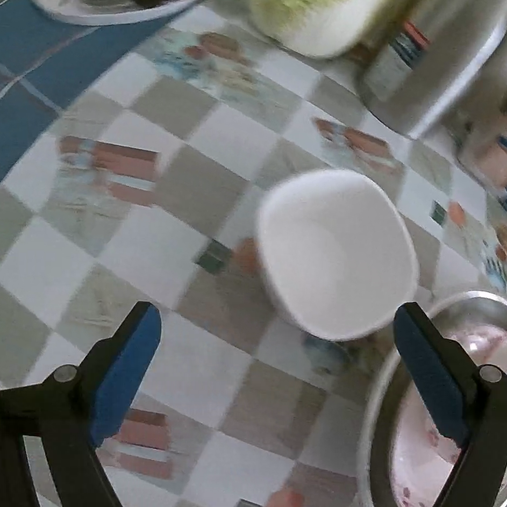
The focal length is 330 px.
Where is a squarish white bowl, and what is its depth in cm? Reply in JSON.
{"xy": [333, 254], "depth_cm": 26.9}
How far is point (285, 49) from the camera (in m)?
0.360
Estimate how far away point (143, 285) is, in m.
0.215
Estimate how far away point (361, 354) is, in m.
0.244
